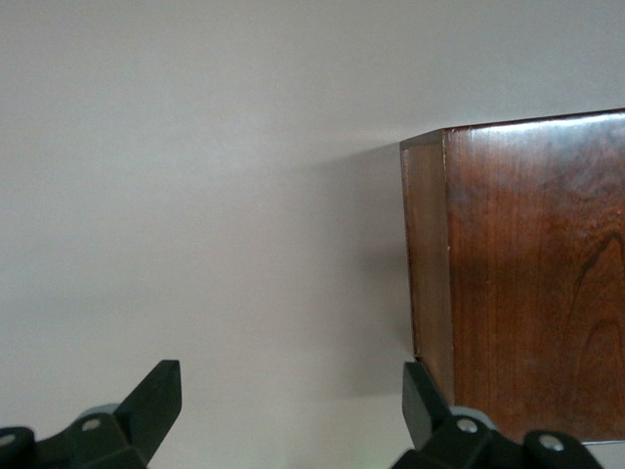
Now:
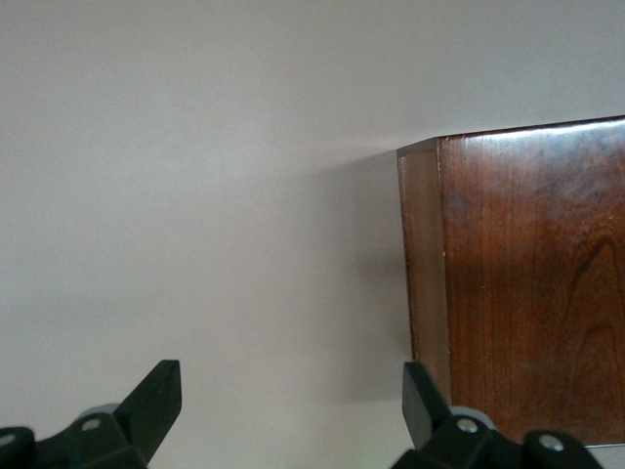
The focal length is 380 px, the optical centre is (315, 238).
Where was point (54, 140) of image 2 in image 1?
[51, 131]
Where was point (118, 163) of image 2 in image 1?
[117, 155]
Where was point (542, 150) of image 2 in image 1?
[550, 143]
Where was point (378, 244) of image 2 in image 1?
[380, 238]
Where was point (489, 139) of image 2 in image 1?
[496, 131]
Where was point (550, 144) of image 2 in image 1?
[558, 136]
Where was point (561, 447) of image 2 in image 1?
on the gripper
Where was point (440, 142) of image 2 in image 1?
[446, 133]
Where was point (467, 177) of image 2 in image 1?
[473, 170]
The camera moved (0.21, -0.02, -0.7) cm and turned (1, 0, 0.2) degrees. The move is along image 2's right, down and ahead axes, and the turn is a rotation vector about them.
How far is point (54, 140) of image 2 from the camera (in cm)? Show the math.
In image 1: (51, 131)
Lens distortion: small
With the camera's turn undone = (51, 131) rotated by (-1, 0, -0.2) degrees = (52, 139)
Parallax in x = 52 - 54 = -2 px, too small to triangulate
Depth ~ 58.4 cm
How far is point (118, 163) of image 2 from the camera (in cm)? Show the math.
In image 1: (117, 155)
Lens distortion: small
With the camera's turn undone = (117, 155) rotated by (-1, 0, -0.2) degrees = (117, 163)
Parallax in x = 117 - 118 = -1 px, too small to triangulate
Depth ~ 58.8 cm
